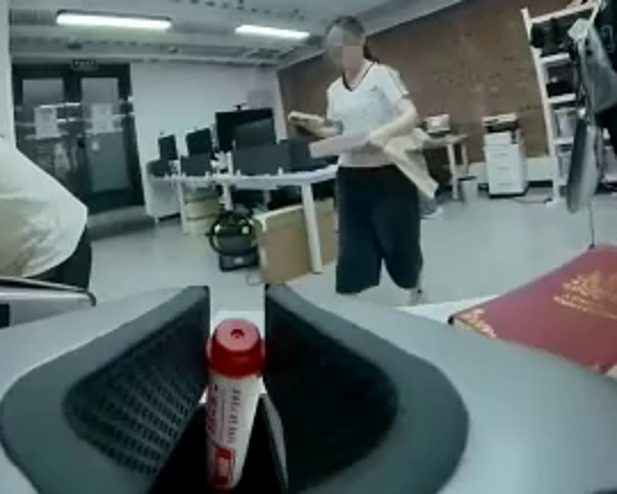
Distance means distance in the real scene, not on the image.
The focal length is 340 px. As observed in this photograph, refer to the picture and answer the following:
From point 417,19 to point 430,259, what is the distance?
341.0 cm

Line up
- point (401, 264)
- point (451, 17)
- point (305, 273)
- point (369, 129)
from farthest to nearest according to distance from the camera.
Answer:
point (451, 17) → point (305, 273) → point (401, 264) → point (369, 129)

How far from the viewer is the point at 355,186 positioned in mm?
1640

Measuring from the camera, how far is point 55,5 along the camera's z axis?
86.09 inches

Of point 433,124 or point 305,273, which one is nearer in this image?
point 305,273

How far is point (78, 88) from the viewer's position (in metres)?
3.796

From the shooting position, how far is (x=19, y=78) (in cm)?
327.1

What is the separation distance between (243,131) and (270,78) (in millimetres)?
2310

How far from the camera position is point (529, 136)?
149.32 inches

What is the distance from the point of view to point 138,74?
3916 mm

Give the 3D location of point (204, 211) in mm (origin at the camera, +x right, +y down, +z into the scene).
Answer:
(-1270, -395, 4182)

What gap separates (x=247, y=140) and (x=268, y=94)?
225.8 cm

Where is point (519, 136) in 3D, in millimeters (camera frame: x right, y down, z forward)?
(2462, -1081, 3671)

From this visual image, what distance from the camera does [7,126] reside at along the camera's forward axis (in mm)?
1749

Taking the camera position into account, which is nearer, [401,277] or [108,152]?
[401,277]

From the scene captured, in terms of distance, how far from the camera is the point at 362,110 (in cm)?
148.8

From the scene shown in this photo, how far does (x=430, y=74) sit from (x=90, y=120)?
15.936 feet
